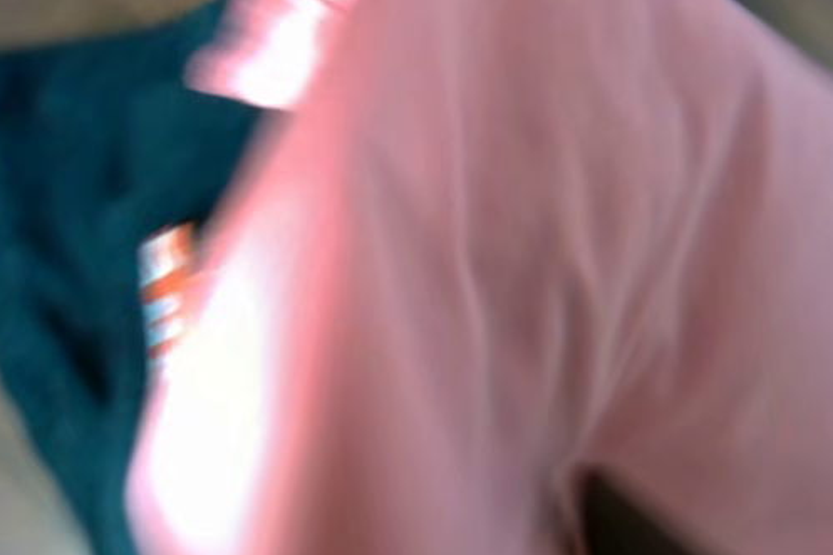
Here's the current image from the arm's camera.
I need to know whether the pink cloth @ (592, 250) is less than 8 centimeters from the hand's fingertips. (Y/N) N
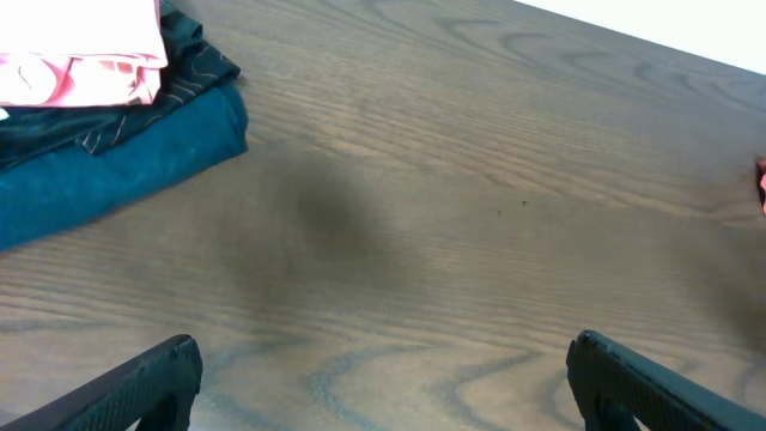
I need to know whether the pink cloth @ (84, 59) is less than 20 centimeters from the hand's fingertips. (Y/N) N
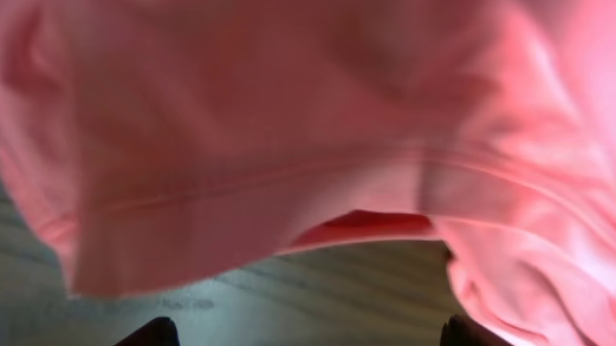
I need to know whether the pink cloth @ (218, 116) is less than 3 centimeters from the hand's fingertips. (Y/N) N
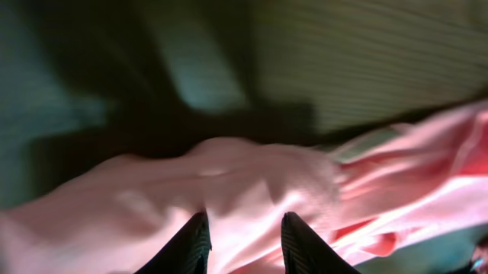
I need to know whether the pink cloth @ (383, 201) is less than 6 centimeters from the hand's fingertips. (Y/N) N
